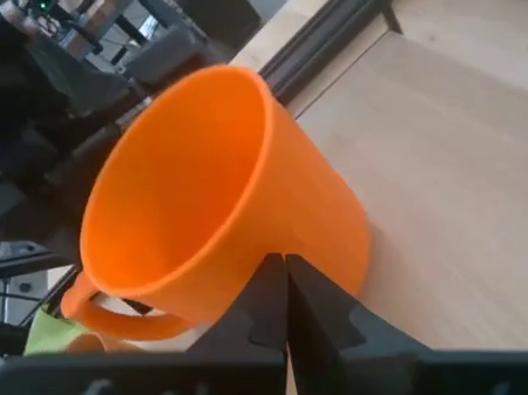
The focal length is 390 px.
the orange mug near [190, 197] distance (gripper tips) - 0.09 meters
